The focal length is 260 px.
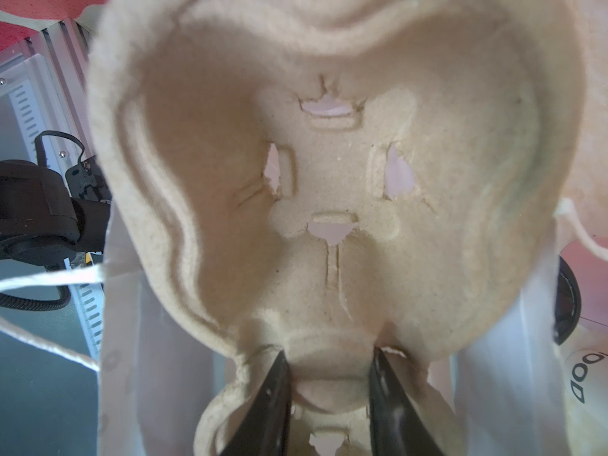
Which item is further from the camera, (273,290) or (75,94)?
(75,94)

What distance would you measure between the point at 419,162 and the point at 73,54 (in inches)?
22.28

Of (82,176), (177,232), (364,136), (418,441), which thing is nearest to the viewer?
(418,441)

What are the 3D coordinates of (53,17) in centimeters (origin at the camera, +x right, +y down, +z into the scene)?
(-38.2, -30.3, 42.0)

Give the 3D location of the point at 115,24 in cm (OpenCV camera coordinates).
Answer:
(-3.7, -3.8, 5.3)

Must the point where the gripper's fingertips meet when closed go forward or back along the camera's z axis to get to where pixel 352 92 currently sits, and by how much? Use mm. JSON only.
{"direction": "back", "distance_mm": 23}

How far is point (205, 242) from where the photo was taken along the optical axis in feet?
0.274

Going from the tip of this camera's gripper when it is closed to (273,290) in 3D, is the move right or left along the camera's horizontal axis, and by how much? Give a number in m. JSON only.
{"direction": "left", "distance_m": 0.020}

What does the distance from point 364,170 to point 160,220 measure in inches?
2.89

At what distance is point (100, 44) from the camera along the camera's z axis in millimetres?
55

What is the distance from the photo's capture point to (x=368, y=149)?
100 millimetres

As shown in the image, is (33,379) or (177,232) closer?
(177,232)

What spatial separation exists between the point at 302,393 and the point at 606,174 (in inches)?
17.51

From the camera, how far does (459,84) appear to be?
0.186 feet

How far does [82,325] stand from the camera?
0.393 m

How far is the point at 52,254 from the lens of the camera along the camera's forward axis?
0.939 ft

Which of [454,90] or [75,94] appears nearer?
[454,90]

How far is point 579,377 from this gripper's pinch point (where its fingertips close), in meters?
0.359

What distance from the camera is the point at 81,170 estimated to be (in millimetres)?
394

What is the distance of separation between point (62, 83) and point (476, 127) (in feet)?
1.883

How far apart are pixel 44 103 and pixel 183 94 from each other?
0.526 metres

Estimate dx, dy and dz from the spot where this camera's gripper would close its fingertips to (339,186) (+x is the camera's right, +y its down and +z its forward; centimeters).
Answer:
(0.7, -6.3, 1.1)

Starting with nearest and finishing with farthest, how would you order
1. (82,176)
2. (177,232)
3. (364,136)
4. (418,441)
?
(418,441) → (177,232) → (364,136) → (82,176)

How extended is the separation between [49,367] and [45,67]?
1.355ft

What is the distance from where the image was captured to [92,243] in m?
0.336

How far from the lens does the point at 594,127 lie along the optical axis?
0.946ft

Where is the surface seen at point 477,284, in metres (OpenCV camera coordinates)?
(0.053, 0.016, 0.073)
